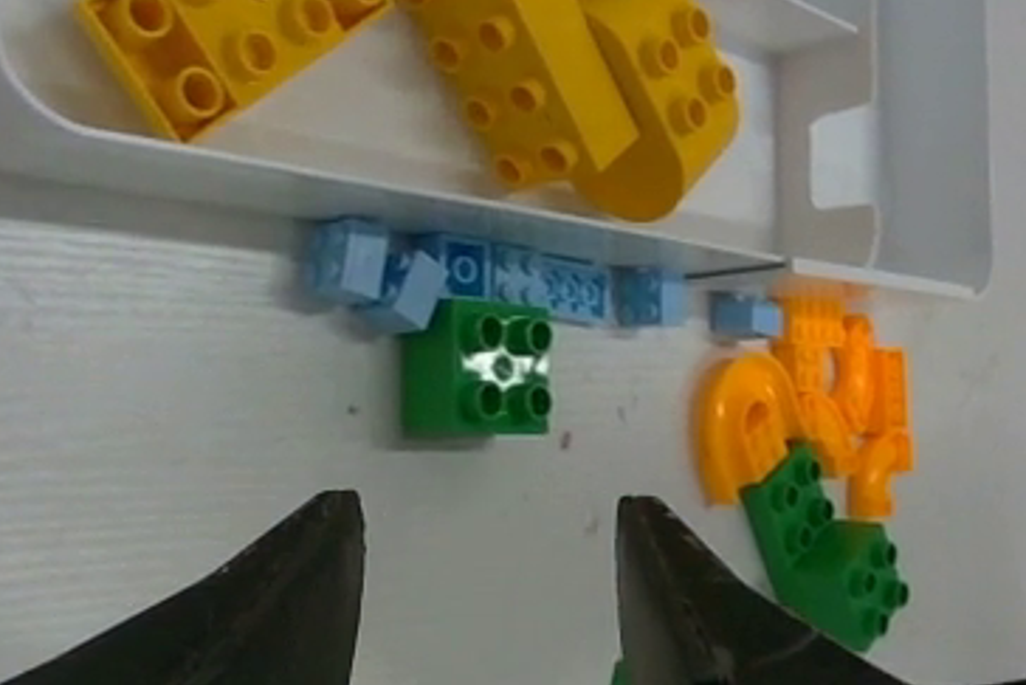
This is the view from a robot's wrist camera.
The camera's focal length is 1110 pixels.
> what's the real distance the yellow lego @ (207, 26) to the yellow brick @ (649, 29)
Approx. 10.8 cm
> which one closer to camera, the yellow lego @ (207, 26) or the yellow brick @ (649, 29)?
The yellow lego
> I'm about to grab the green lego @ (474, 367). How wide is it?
Approx. 3.6 cm
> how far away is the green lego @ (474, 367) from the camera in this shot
Approx. 25.7 cm
